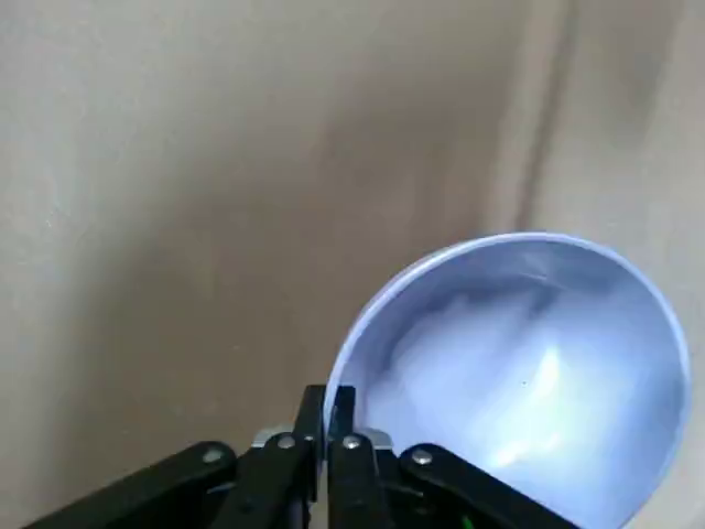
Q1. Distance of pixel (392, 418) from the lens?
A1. 7 in

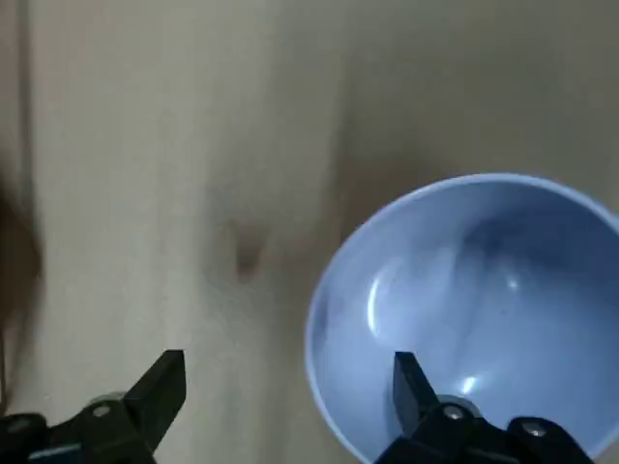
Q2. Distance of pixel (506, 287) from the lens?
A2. 7 in

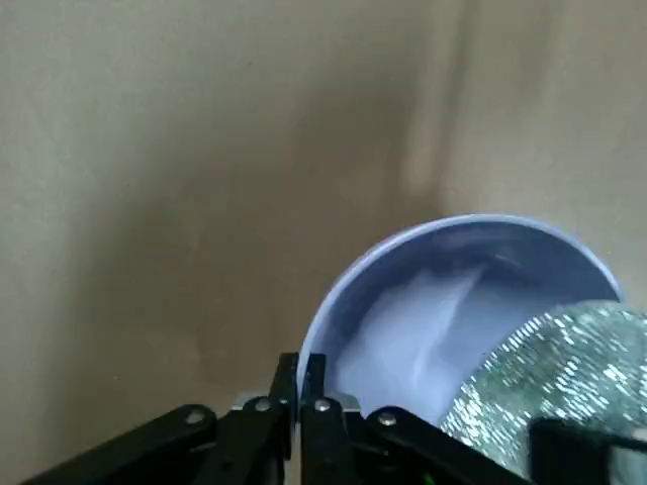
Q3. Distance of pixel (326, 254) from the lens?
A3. 7 in

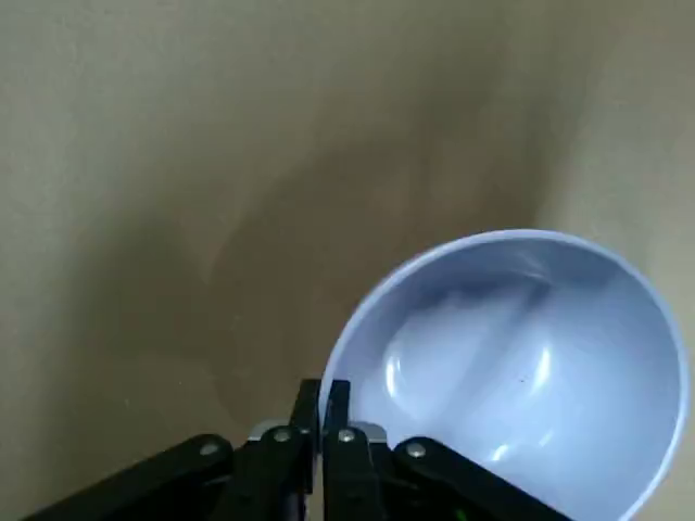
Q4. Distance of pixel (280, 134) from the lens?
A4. 7 in

